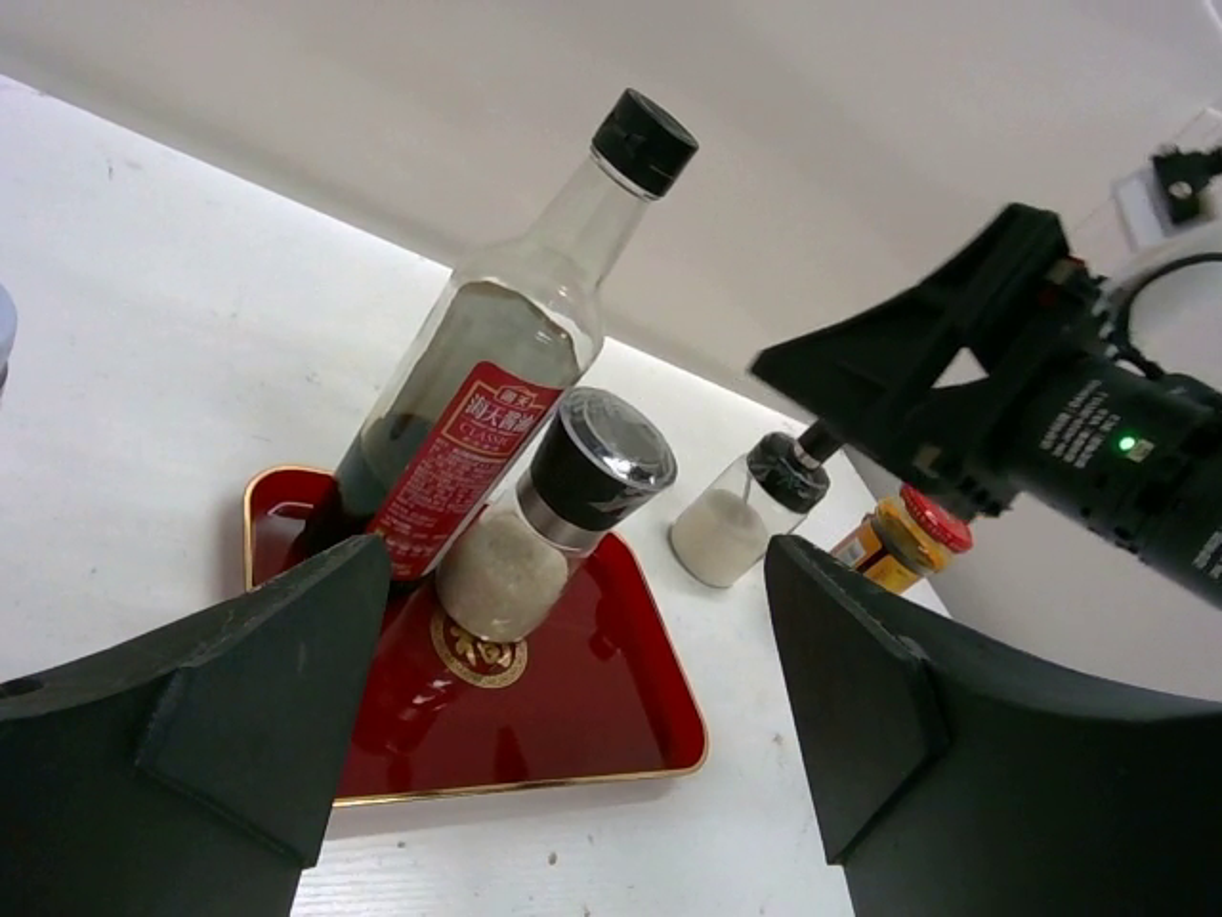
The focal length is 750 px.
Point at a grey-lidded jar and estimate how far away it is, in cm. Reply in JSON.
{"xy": [604, 459], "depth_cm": 31.4}
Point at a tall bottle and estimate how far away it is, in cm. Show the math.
Pixel: (510, 335)
Edge pixels: (438, 304), (571, 383)
Span in pixels = √((571 - 438)² + (383 - 304)²) = 155 px
Actual span ≈ 5.9 cm
Depth = focal length × actual span / span in pixels = 750 × 5.9 / 155 = 28.5 cm
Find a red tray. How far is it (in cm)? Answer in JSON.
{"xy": [583, 702], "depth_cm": 39.4}
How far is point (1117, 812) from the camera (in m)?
0.05
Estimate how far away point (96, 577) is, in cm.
29.2
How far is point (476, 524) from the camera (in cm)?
36.2
